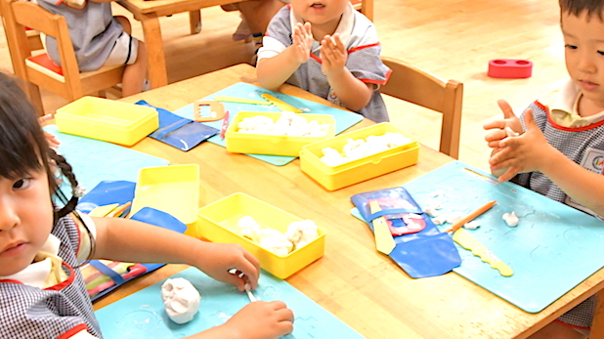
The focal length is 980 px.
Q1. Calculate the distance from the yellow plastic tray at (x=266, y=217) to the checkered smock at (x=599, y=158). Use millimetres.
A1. 498 mm

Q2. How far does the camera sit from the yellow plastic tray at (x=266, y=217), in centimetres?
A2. 135.0 cm

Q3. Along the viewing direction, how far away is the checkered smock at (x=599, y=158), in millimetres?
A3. 1425 mm

